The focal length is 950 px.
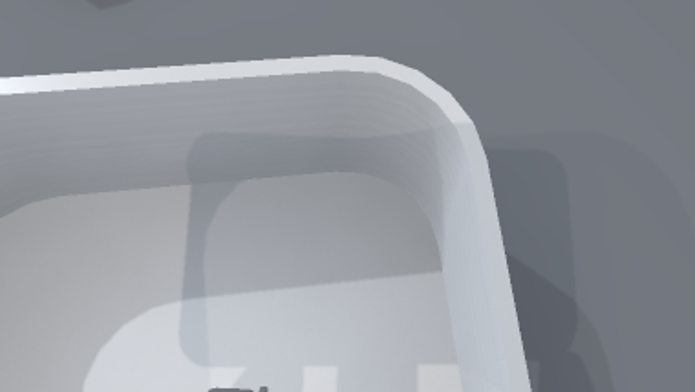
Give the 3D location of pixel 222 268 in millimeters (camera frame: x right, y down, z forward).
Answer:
(-24, 14, 190)

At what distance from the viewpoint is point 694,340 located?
19.1cm

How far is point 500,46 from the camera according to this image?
21.7cm

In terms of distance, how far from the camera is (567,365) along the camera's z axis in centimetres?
18.8

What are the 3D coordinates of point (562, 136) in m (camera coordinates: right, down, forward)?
(0.048, -0.013, 0.208)

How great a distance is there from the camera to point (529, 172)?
204 mm

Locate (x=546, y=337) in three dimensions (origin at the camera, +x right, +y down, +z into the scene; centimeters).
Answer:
(4.0, 2.9, 19.0)

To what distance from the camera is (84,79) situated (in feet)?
0.522

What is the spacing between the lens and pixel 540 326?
191 millimetres

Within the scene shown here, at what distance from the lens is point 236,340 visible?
7.28 inches

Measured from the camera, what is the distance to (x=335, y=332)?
0.186 meters

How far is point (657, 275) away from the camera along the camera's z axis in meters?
0.196
